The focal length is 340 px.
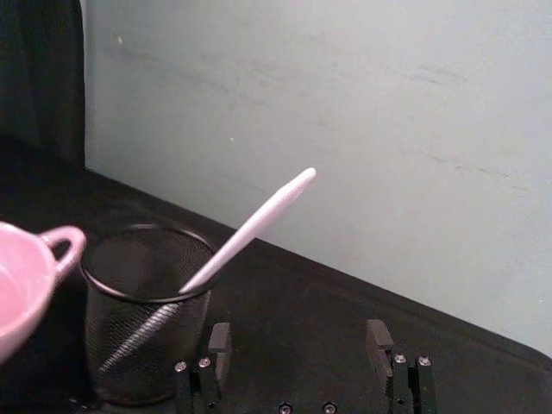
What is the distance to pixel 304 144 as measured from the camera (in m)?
0.734

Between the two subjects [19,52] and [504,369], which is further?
[19,52]

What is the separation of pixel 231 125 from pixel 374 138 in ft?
1.036

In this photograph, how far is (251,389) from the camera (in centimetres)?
27.9

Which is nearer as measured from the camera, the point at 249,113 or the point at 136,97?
the point at 249,113

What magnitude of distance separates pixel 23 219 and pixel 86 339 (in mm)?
255

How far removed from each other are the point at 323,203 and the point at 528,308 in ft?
1.569

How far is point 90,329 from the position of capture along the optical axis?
21.7 centimetres

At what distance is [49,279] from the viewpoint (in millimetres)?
231

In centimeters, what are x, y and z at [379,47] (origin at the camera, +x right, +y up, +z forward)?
(19.4, 29.9, 62.7)

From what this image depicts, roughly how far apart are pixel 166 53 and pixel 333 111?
40.4 centimetres

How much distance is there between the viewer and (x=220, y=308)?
35.4cm

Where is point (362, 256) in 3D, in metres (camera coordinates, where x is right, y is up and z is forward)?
(0.201, -0.112, 0.780)

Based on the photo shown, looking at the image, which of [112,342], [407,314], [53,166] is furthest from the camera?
[53,166]

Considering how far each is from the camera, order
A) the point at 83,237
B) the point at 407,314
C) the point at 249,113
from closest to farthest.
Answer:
1. the point at 83,237
2. the point at 407,314
3. the point at 249,113

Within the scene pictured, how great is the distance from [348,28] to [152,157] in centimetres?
55.1

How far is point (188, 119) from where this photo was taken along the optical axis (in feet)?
2.625

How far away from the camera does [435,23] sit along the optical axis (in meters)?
0.588

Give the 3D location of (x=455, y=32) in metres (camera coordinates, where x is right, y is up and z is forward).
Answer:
(0.313, 0.305, 0.583)

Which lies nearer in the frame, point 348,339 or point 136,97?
point 348,339

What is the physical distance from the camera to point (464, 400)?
32.4 cm

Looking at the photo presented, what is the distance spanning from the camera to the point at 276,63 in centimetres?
69.6

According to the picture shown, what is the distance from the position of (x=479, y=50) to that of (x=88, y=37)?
85.1cm
